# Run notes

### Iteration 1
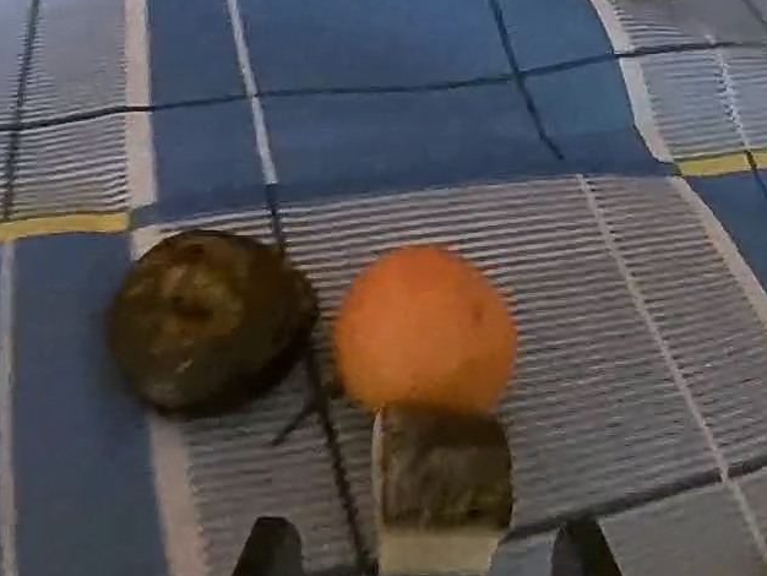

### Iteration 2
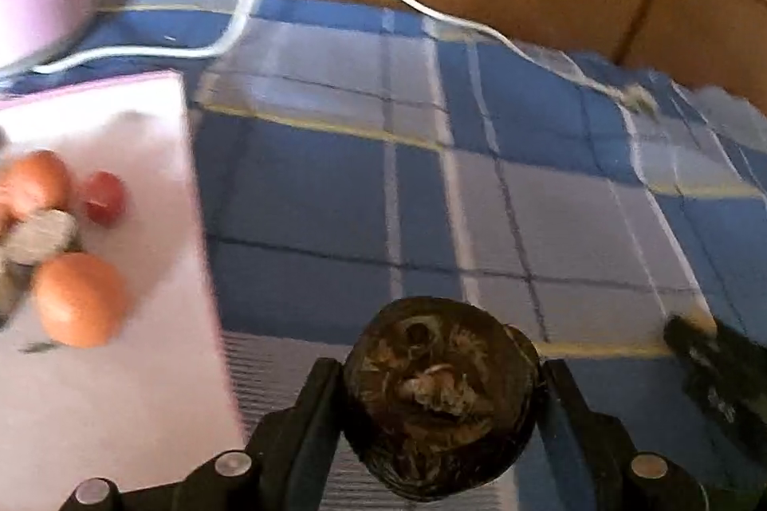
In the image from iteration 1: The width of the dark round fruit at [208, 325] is 4.7 centimeters.
